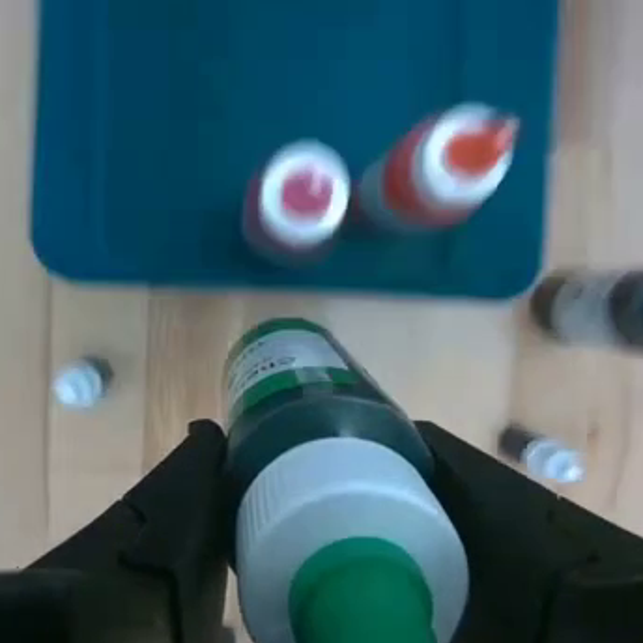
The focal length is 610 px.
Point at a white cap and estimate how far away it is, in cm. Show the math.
Position in the image: (309, 159)
Edges: (258, 194), (348, 194)
Size in the image = 348 − 258 = 90 px
Real size ≈ 2.7 cm
Depth = focal length × real size / size in the image = 610 × 2.7 / 90 = 18.3 cm
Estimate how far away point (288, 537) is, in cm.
6.6
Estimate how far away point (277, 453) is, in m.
0.080
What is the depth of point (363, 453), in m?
0.073
